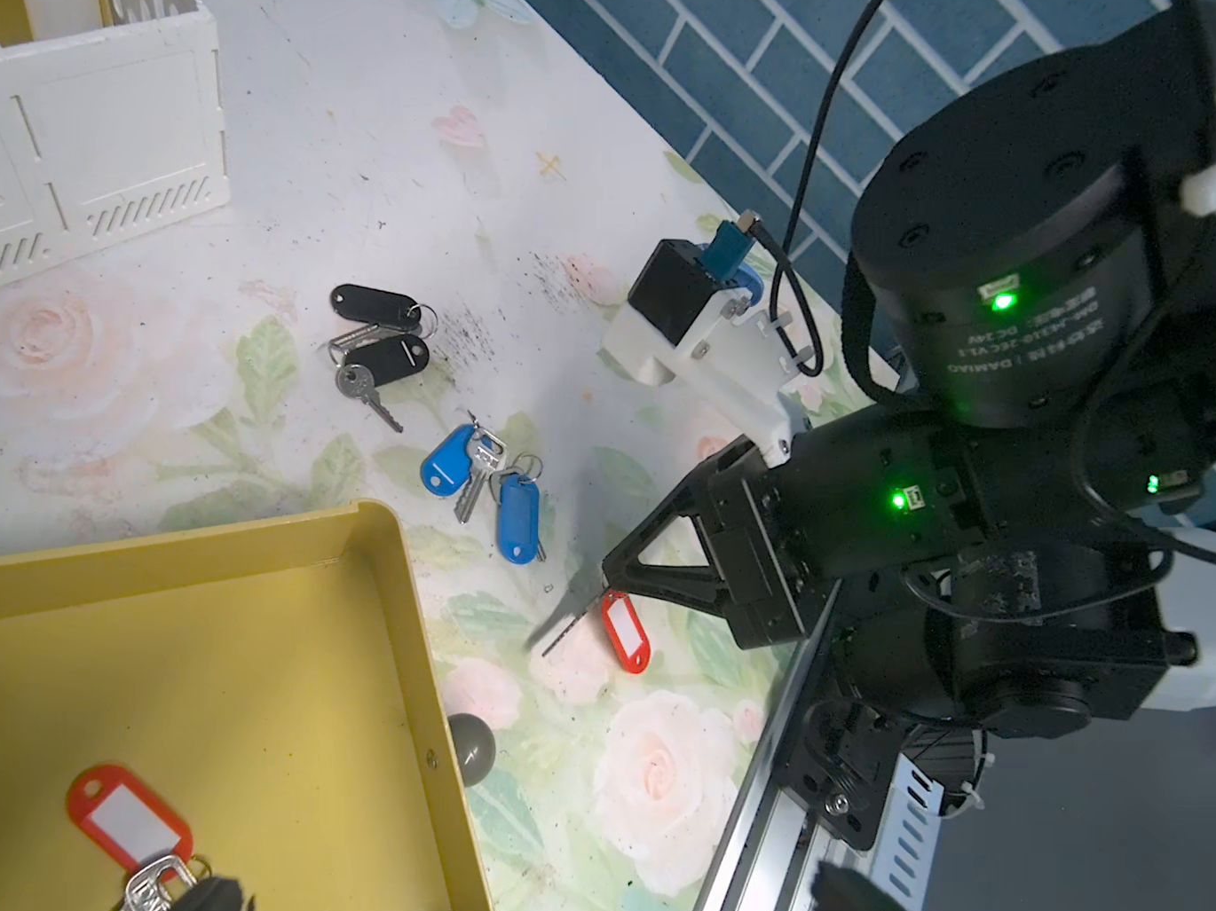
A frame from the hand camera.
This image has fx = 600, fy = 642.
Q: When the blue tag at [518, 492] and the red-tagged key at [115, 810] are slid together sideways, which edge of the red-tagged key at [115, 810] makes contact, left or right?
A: right
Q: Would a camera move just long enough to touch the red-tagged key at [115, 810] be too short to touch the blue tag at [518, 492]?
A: yes
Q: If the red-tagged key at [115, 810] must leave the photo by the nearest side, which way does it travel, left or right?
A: left
